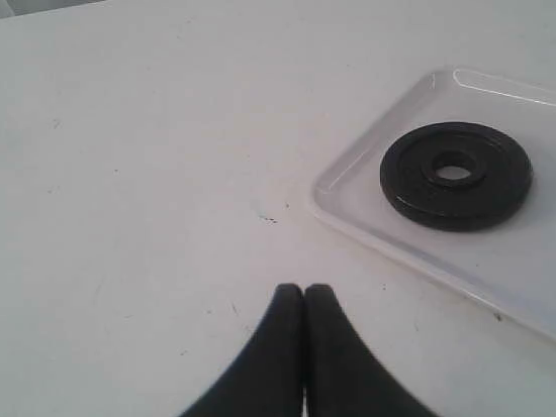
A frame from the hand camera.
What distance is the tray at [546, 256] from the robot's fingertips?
20 cm.
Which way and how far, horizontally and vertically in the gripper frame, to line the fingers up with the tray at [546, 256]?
Right: 13 cm, then down: 6 cm.
